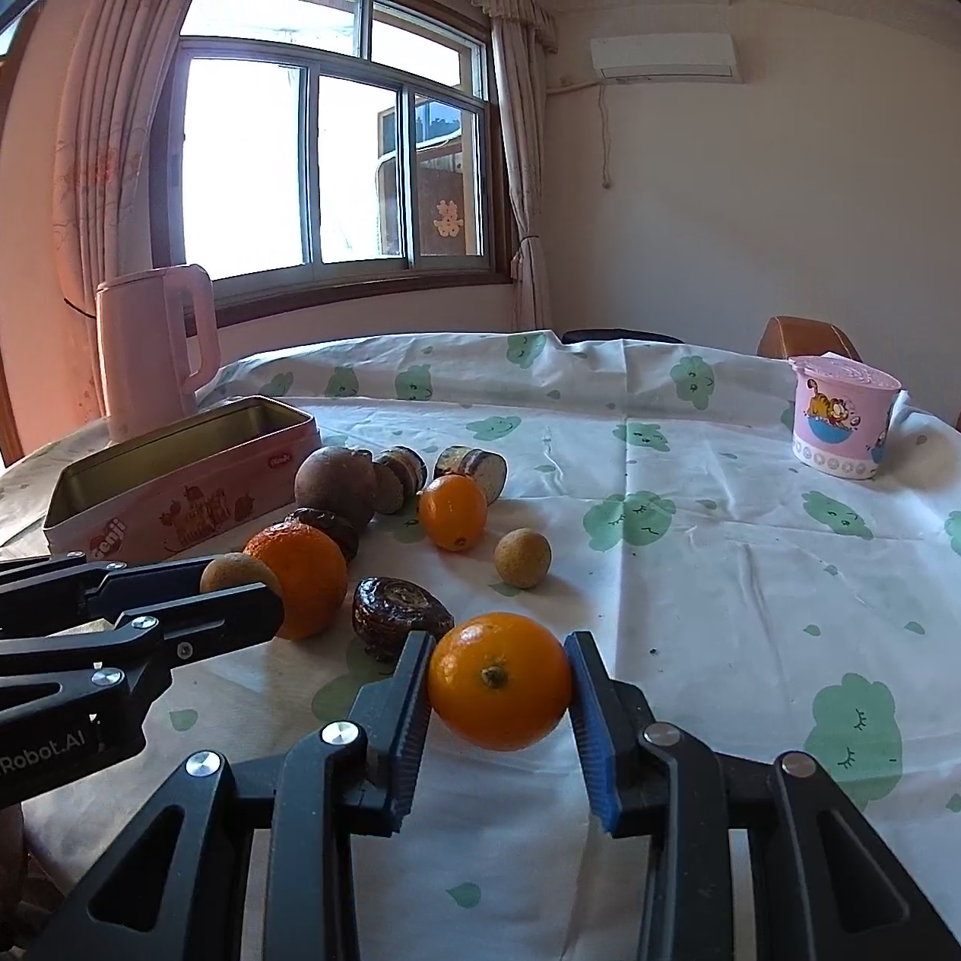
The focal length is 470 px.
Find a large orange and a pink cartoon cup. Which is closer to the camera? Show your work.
Large orange: pixel (496, 673), depth: about 9.3 cm
Pink cartoon cup: pixel (842, 399), depth: about 27.4 cm
Depths: 9.3 < 27.4
Answer: large orange
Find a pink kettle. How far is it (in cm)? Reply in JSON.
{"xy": [150, 385], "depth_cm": 44.9}
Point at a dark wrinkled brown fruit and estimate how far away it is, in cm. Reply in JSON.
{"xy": [391, 609], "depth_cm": 15.7}
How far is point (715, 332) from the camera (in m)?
2.107
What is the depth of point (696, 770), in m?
0.065
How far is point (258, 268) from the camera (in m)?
1.247
